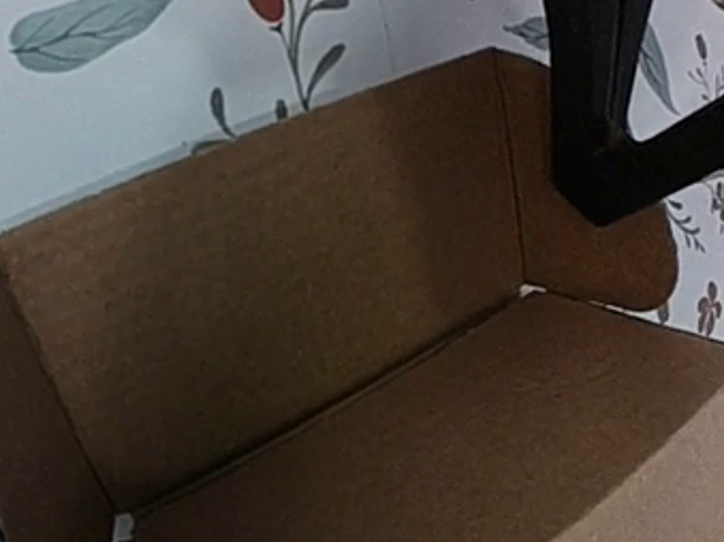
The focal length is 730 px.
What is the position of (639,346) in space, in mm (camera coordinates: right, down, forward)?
(53, 14, 131)

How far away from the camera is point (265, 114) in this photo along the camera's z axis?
132mm

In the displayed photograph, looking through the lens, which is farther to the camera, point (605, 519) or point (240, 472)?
point (240, 472)

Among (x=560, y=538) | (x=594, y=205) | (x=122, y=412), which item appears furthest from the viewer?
(x=594, y=205)

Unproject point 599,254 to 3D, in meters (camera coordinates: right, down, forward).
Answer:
(0.049, -0.004, 0.145)

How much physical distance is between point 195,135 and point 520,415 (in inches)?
2.94

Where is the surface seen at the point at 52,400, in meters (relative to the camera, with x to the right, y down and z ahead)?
(-0.050, 0.021, 0.109)

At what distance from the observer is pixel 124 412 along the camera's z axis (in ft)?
0.39

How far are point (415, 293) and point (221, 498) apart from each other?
2.17 inches

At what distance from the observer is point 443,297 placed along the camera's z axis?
14.9 centimetres

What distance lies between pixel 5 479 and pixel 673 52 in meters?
0.20

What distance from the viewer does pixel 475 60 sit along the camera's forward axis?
143 millimetres

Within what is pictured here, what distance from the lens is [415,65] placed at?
0.487ft

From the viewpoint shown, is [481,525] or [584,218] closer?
[481,525]

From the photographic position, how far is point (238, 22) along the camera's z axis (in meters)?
0.13

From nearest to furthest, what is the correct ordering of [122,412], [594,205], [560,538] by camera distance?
[560,538] → [122,412] → [594,205]

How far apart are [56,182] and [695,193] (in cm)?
18.3

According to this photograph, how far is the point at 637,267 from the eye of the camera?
140 mm

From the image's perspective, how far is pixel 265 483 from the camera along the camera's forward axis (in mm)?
121

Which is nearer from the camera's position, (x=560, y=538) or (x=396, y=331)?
(x=560, y=538)

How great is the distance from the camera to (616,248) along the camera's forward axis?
14.1 cm

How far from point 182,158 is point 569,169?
7.3 cm
